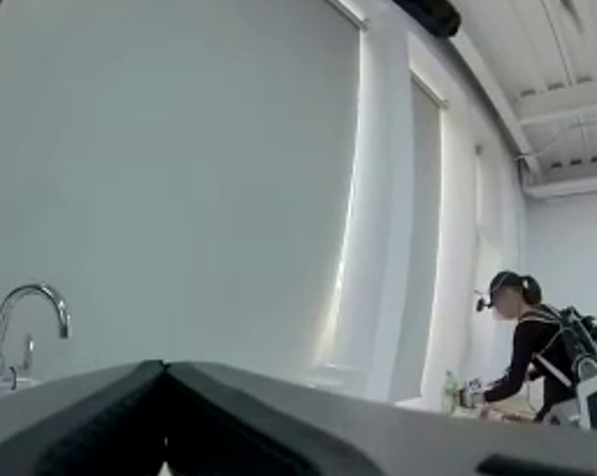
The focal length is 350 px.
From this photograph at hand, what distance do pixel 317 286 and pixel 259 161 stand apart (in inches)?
25.16

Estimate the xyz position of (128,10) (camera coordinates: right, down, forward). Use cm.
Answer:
(-51.9, -76.8, 91.0)

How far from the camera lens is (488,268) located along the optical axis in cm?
335.0

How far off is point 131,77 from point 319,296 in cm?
122.3

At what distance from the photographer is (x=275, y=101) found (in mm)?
1445

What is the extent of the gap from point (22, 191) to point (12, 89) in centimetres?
29.2

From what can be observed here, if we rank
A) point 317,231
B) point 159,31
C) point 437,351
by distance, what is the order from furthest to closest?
point 437,351 > point 317,231 > point 159,31

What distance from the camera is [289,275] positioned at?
1498 millimetres

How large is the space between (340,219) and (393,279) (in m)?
0.413

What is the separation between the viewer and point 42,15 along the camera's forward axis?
2.262ft

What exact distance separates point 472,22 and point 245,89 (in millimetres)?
2228

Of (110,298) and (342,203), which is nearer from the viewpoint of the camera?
(110,298)

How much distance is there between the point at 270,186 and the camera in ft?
4.628

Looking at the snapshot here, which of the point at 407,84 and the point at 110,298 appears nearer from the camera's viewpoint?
the point at 110,298

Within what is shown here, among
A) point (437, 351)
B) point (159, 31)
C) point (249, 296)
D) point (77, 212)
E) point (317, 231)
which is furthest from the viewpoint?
point (437, 351)

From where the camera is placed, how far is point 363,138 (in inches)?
78.59

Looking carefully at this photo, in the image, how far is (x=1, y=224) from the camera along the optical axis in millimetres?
648

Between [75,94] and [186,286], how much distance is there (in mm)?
707

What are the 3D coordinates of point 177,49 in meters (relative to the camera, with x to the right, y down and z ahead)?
(-0.391, -0.667, 1.063)

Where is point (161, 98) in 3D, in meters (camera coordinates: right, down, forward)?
(-0.429, -0.460, 1.016)

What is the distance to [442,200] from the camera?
2.915 metres

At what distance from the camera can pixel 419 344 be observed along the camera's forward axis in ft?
8.309
